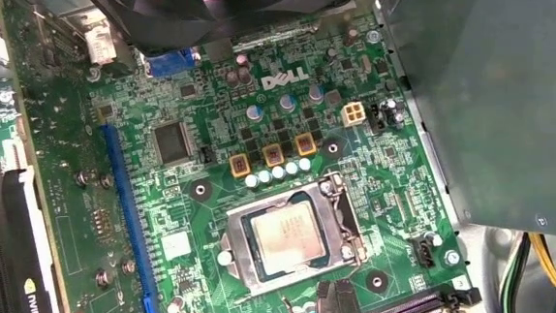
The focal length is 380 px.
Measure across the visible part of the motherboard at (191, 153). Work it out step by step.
Physical size ≈ 17.9 cm
Opposite edges: (38, 188), (407, 105)
Size in pixels = √((407 − 38)² + (188 − 105)²) = 378 px
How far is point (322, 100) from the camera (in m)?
0.215
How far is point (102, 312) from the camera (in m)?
0.144
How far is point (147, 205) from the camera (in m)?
0.202
